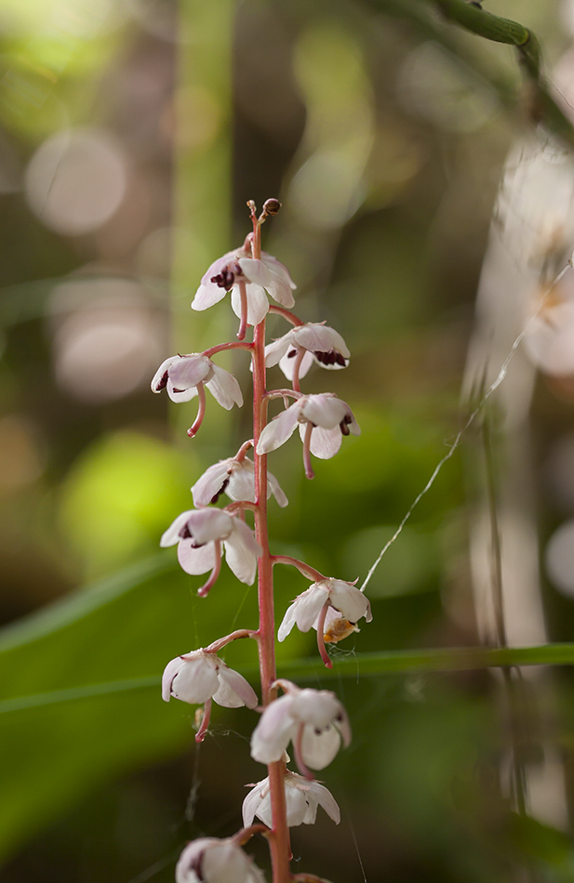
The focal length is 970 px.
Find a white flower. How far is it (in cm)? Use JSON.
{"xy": [251, 280], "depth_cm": 12.3}
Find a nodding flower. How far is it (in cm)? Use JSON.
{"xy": [208, 545], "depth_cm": 12.7}
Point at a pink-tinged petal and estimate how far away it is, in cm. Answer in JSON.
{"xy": [273, 731], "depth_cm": 11.0}
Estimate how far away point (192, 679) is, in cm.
12.2
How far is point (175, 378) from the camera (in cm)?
12.7
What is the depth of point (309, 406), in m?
0.12
